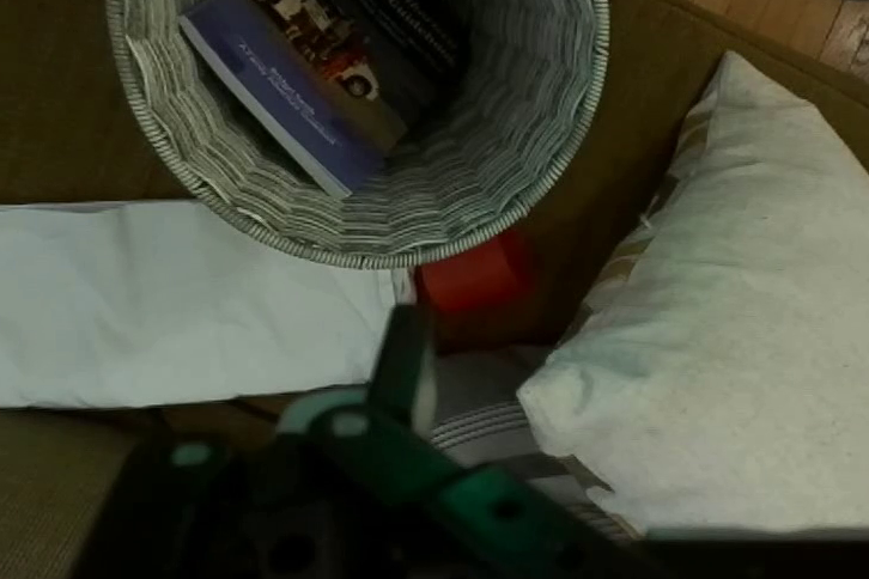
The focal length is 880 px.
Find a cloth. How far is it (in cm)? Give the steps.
Position in the image: (105, 305)
Edges: (121, 406), (122, 205)
Size in pixels = √((122 - 121)² + (406 - 205)²) = 201 px
Real size ≈ 18.2 cm
Distance = focal length × real size / size in pixels = 880 × 18.2 / 201 = 79.7 cm
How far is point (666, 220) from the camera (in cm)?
67.3
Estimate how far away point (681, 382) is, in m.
0.53
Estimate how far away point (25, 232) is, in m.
0.76
